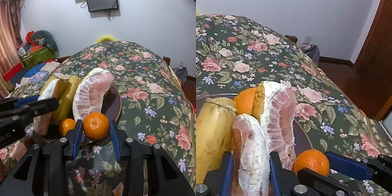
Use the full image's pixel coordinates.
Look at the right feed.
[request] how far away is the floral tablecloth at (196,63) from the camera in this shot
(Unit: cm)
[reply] 32.0
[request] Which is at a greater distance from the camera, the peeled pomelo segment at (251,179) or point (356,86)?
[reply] point (356,86)
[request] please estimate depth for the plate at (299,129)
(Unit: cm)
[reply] 22.5
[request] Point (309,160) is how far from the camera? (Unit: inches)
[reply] 6.0
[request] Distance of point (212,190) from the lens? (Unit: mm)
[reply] 66
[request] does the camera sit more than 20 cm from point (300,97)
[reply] Yes.
